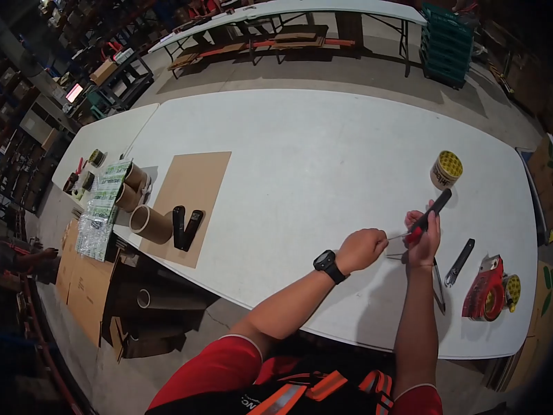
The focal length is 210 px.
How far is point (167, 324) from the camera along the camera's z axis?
105.5 centimetres

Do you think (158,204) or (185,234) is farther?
(158,204)

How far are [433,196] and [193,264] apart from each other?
66.7cm

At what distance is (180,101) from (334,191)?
875mm

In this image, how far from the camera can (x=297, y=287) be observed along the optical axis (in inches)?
14.99

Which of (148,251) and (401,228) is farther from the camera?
(148,251)

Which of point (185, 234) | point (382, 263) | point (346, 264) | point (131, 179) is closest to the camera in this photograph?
point (346, 264)

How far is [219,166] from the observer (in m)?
0.64

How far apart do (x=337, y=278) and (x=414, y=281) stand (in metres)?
0.17

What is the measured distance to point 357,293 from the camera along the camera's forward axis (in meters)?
0.40

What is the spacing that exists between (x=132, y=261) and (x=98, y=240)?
1.12m

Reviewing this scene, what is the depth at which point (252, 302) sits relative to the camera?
1.476ft

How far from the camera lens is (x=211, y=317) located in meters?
1.18

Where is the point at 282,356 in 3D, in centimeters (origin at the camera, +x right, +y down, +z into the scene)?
(2.7, 40.5, 47.5)

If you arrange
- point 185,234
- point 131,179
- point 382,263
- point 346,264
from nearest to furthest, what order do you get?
point 346,264 → point 382,263 → point 185,234 → point 131,179

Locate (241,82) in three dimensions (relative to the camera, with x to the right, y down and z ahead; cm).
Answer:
(-39.4, -153.9, 226.6)

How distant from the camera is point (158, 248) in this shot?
571 mm

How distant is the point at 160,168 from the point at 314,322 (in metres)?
0.74

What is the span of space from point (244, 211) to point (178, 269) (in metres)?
0.25

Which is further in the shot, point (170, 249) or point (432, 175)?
point (170, 249)

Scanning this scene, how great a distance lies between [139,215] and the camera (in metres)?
0.51

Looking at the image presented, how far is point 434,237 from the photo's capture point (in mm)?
341

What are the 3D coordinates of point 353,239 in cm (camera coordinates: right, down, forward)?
(15.3, 6.2, 39.9)
